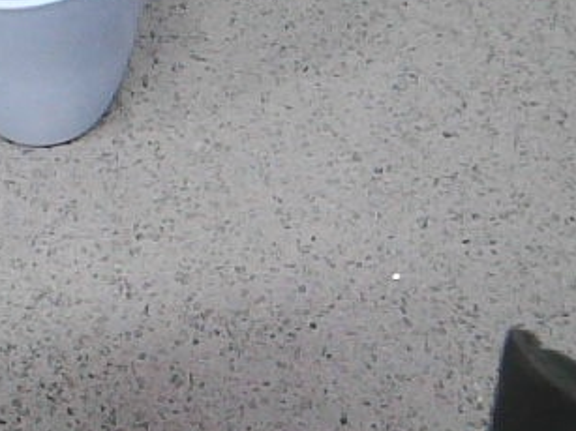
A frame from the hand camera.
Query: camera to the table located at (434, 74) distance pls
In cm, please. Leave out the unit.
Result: 36.9
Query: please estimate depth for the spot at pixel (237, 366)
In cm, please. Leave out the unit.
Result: 31.0
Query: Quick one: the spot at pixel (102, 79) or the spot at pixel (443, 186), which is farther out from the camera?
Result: spot at pixel (443, 186)
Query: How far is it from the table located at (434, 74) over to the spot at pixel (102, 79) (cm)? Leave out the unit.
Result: 13.9
